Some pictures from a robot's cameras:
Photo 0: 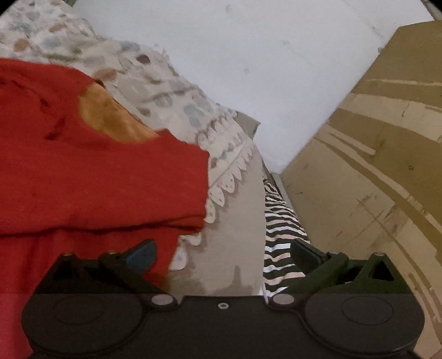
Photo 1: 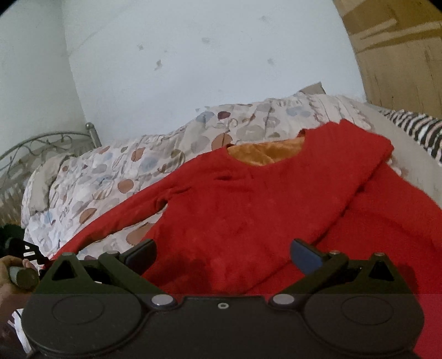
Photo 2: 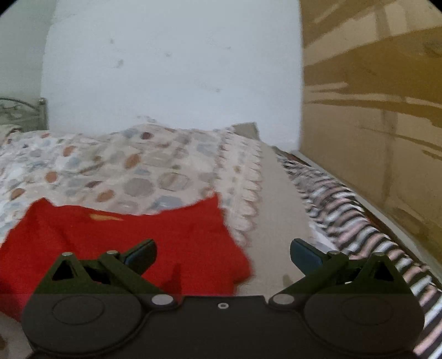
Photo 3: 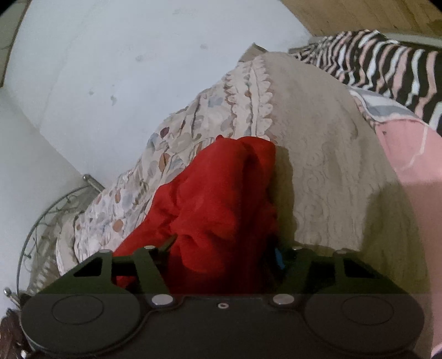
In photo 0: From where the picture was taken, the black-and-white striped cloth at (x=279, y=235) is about 46 cm away.
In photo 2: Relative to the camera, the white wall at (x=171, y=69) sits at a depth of 130 cm.
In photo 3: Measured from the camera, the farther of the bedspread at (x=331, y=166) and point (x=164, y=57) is point (x=164, y=57).
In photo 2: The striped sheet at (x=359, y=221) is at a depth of 38 cm.
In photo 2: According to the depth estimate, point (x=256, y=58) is 126 cm from the camera.
